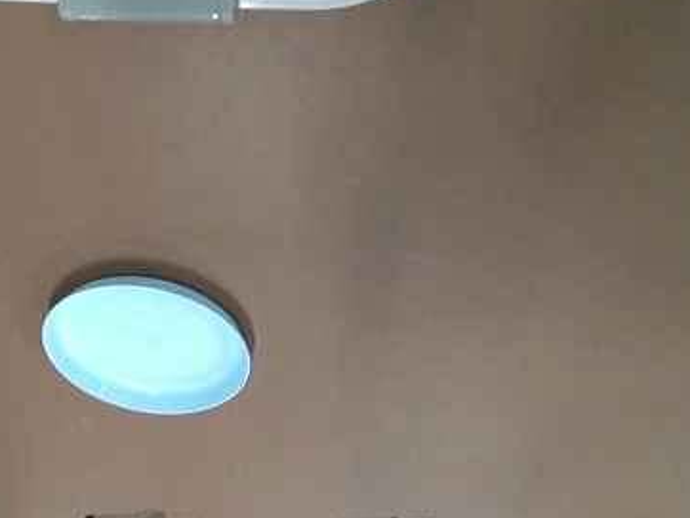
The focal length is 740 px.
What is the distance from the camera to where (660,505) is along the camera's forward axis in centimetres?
86.6

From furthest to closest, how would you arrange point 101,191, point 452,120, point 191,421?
point 191,421 → point 101,191 → point 452,120

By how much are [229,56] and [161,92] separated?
55 mm

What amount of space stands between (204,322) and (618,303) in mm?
346

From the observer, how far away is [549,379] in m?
0.696

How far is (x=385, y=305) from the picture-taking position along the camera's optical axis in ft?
2.059

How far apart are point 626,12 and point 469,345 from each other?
12.46 inches

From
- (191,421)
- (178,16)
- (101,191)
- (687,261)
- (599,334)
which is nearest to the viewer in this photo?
(178,16)

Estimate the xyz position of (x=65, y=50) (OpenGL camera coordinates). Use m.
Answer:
(-0.177, 0.133, -0.459)

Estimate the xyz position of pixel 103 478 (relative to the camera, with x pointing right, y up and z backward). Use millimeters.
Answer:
(-291, -266, -860)

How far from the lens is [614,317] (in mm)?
632

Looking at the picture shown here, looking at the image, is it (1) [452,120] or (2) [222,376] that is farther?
(2) [222,376]

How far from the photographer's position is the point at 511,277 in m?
0.600

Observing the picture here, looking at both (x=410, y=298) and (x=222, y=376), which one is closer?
(x=410, y=298)

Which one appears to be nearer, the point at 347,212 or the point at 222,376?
the point at 347,212

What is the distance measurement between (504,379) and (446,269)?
0.162 m

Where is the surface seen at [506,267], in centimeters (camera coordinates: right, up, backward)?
(12.6, -0.7, -59.3)

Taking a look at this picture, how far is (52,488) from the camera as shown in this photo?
88.5 centimetres

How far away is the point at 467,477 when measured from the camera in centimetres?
82.9

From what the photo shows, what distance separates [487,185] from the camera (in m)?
0.533

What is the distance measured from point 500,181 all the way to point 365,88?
12.3cm

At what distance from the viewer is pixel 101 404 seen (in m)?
0.748

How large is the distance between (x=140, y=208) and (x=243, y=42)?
0.165m
